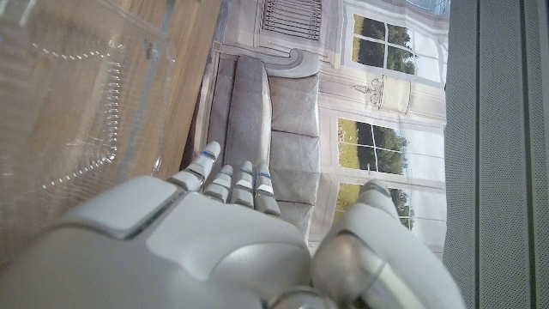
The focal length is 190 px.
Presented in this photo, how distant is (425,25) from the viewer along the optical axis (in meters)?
0.751

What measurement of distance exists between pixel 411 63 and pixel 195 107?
0.779 meters

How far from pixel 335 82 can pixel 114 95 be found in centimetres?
61.9

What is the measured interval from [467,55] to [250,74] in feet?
5.337

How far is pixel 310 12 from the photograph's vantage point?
2.131 feet

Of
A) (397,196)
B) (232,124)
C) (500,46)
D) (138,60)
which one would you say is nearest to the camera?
(138,60)

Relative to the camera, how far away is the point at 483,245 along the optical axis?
1.119 meters

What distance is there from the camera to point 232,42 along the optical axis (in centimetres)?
59.1

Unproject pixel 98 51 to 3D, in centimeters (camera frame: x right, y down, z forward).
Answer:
(-15.0, -8.5, 16.1)

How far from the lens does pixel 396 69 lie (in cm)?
69.9

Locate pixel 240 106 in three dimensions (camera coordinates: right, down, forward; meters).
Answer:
(-0.105, -0.148, 0.564)

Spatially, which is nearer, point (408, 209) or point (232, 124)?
point (232, 124)

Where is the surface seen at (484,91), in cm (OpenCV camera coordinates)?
(136.4, -42.1, 124.9)

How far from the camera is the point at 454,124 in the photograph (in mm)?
1323

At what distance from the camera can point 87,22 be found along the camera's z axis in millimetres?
144

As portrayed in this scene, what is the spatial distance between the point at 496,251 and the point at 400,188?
99.9cm

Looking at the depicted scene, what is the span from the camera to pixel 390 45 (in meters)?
0.703

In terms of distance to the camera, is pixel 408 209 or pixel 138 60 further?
pixel 408 209

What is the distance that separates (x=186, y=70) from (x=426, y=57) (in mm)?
855

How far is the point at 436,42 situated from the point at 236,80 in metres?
0.802

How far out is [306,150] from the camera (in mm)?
576

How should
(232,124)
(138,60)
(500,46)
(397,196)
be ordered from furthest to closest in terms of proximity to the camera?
1. (500,46)
2. (397,196)
3. (232,124)
4. (138,60)

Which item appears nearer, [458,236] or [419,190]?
[419,190]
